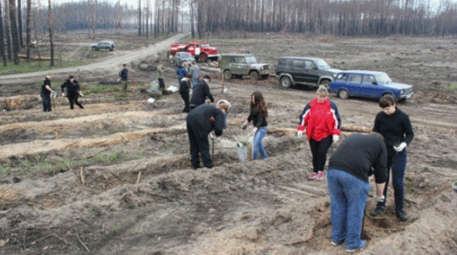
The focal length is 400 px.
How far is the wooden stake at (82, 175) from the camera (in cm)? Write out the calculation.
Endpoints: (81, 166), (83, 184)
Physical span: about 32.7 cm
Span in the image = sqrt((83 - 81)^2 + (184 - 166)^2) = 18 px
Depth = focal length * physical span / span in the image = 400 * 32.7 / 18 = 726.7 cm
